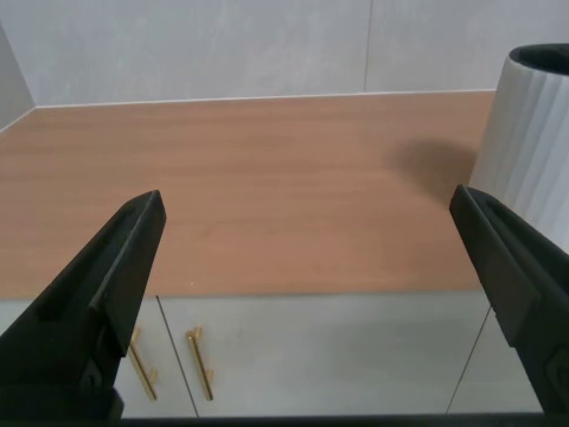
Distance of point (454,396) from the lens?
Depth: 0.588 m.
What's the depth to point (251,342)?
Looks like 0.472 m.
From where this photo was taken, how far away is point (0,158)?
That's 0.675 m.
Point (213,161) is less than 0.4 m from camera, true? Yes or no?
No.
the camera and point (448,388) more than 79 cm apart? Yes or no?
No.
